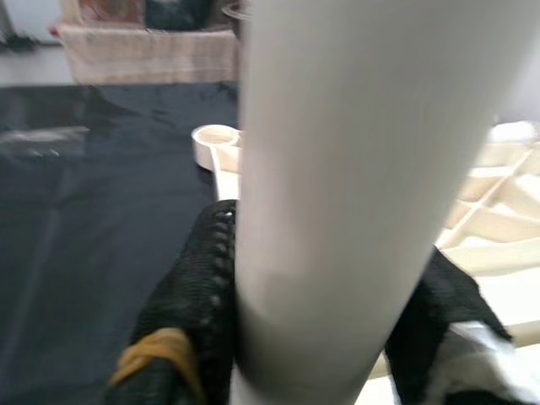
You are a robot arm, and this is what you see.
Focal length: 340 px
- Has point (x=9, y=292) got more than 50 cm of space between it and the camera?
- no
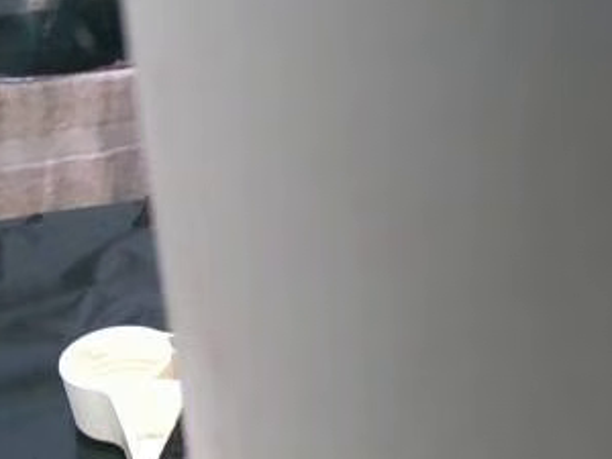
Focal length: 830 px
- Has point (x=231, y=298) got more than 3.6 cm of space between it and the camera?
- yes
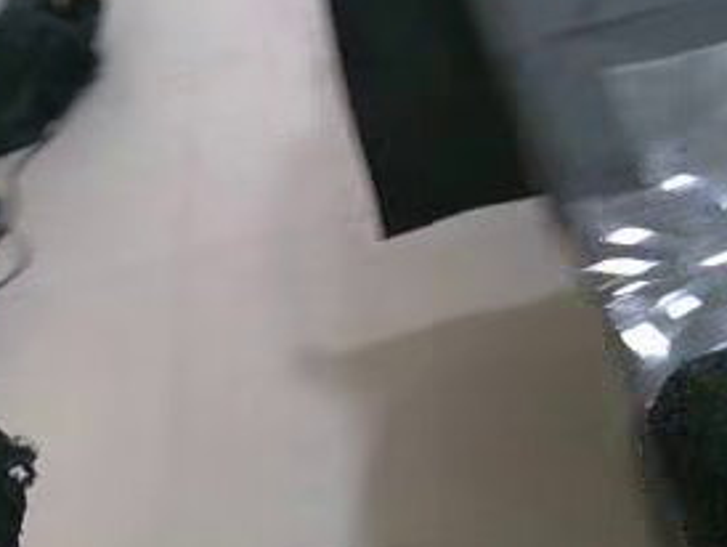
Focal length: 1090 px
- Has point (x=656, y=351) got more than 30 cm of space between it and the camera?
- no
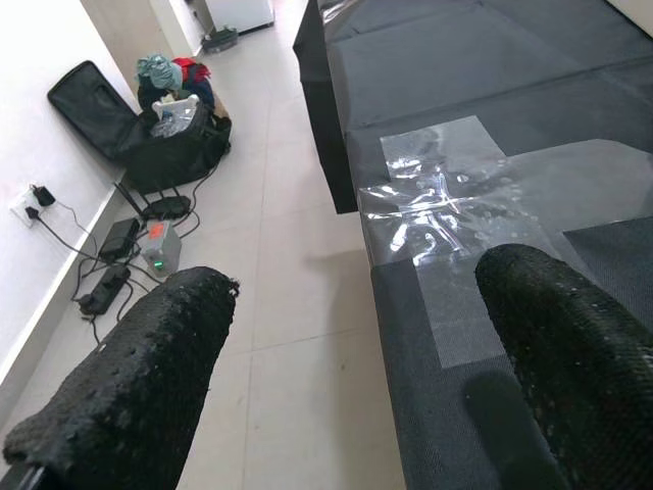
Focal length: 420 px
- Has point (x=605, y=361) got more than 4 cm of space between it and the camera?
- yes
